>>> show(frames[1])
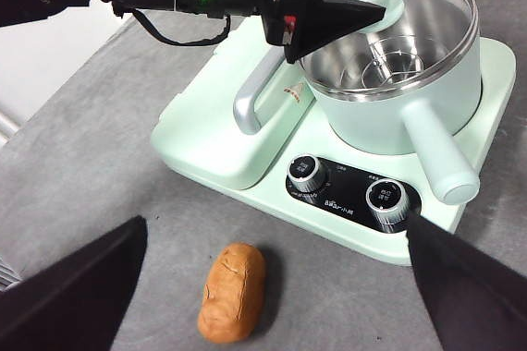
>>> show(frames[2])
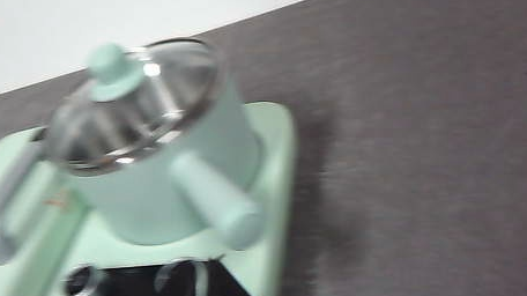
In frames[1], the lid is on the right.
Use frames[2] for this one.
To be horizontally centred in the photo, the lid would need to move right.
